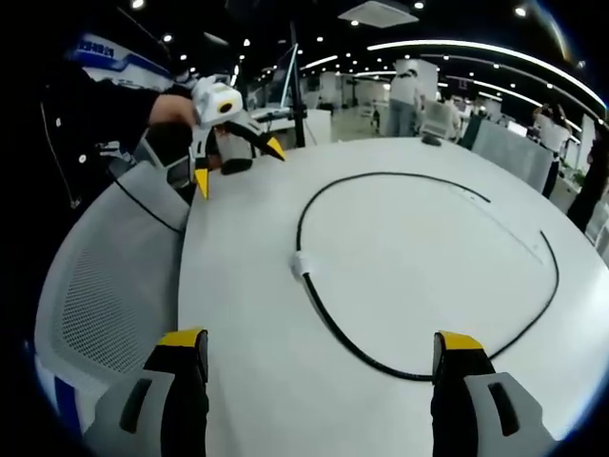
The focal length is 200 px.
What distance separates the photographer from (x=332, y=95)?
15.062 ft

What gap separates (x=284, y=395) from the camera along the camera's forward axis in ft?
0.440

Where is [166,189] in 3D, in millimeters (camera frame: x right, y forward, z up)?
(-319, 346, 101)

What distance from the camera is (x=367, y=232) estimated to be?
293 mm

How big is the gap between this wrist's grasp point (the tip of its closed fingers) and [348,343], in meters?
0.066

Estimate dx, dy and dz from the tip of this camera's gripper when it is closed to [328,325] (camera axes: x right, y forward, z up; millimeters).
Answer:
(12, 63, -28)

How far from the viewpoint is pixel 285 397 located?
0.435ft

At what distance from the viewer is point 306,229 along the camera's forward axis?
30.9cm

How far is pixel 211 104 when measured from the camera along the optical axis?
228mm

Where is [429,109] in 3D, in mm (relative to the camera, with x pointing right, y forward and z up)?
(1831, 2292, 1970)

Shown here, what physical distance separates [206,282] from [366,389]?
0.746 feet

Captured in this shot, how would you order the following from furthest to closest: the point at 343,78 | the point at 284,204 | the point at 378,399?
the point at 343,78 → the point at 284,204 → the point at 378,399

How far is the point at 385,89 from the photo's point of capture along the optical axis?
393.2 centimetres

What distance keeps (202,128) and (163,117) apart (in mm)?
128

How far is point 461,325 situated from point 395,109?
13.132 ft

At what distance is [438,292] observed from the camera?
201 mm

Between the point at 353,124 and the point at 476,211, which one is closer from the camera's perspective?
the point at 476,211

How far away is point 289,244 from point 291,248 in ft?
0.036

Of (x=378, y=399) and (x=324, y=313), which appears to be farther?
(x=324, y=313)

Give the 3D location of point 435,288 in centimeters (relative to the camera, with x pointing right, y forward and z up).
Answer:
(15.0, 20.7, -6.3)

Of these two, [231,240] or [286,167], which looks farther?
[286,167]

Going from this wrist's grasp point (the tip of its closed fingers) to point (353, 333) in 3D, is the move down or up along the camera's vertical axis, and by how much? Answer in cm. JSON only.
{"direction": "down", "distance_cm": 3.4}

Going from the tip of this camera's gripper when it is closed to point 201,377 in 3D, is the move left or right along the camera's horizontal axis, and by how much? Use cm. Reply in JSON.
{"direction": "left", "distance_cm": 5.4}

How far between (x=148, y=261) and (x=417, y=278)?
0.369 metres

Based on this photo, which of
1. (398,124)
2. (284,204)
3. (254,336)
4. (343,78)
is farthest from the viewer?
(343,78)

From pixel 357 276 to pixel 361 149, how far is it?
52.6 cm

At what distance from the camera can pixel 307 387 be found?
0.458ft
